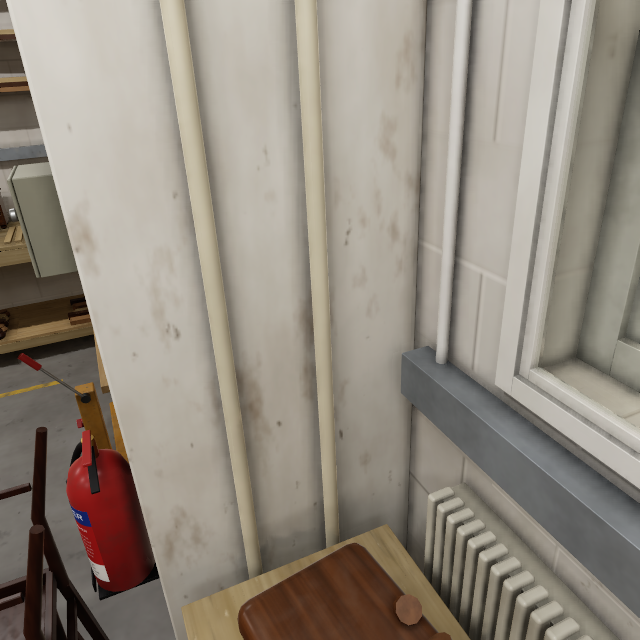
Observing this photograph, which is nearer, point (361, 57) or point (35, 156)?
point (361, 57)

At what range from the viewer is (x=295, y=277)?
3.393 ft

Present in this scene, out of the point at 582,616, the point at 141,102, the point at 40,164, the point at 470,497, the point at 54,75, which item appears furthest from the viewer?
the point at 470,497

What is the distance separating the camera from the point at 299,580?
83.5cm

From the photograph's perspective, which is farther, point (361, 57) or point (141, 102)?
point (361, 57)

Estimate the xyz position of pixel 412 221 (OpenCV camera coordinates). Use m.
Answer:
(0.191, -0.203, 1.095)

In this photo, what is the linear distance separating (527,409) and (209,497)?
0.689 m

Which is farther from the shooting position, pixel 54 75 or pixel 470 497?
pixel 470 497

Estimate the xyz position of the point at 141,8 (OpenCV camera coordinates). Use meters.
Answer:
(-0.256, -0.447, 0.760)

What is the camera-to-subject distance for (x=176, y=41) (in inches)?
29.71

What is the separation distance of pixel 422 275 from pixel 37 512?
123.8cm

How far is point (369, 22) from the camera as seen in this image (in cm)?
90.0

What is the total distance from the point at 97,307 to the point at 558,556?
0.912 meters

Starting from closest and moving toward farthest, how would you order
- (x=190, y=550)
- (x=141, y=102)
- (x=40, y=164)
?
(x=141, y=102) → (x=40, y=164) → (x=190, y=550)

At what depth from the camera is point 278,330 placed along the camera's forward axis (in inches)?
41.95

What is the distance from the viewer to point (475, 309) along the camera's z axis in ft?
3.273

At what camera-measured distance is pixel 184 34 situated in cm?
75.6

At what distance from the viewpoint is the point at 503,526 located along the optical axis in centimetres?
105.3

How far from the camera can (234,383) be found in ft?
3.347

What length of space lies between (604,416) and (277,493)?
2.437ft

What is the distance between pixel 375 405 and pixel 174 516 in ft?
1.672

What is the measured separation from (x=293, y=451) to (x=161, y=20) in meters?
0.872

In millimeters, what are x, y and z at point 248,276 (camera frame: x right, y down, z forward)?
(-134, -81, 992)
